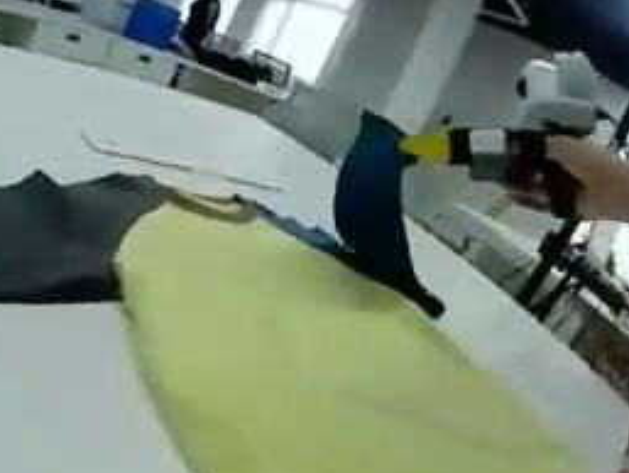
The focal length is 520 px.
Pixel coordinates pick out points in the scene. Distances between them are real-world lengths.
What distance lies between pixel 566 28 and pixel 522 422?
5183 mm

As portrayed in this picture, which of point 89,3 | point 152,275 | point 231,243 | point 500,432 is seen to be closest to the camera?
point 152,275

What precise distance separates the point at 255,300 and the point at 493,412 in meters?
0.22

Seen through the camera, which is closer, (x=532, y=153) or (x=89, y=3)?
(x=532, y=153)

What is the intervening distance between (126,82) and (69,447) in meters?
0.97

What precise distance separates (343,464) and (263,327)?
11.2 cm

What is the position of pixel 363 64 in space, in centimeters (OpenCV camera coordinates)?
(48.5, -153.7, 447.9)

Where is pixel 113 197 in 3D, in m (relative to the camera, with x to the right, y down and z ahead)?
(-0.161, -0.034, 0.397)

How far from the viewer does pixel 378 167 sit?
465mm

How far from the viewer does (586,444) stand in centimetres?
46.6

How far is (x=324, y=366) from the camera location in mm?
320

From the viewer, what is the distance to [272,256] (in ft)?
1.46

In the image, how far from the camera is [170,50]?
101.77 inches

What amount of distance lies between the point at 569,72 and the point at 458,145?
0.439 ft

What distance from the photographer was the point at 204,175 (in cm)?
60.8

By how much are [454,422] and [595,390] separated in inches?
19.40

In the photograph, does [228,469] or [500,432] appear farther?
[500,432]

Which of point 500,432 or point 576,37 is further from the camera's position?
point 576,37

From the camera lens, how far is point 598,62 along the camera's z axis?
14.846ft

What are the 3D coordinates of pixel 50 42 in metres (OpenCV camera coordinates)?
(-1.129, -0.910, 1.986)

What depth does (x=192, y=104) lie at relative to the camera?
3.556ft

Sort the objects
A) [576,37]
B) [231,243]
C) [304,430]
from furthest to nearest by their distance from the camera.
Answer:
[576,37] → [231,243] → [304,430]

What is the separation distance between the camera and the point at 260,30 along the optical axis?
624.7 centimetres
